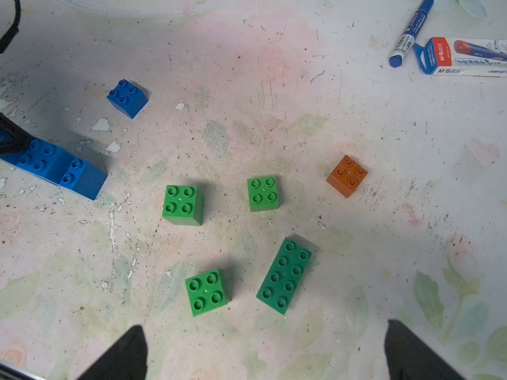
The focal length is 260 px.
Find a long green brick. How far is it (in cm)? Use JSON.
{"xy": [285, 275], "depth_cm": 26.2}
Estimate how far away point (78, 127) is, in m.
0.33
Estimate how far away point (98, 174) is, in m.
0.30
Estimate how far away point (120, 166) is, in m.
0.32
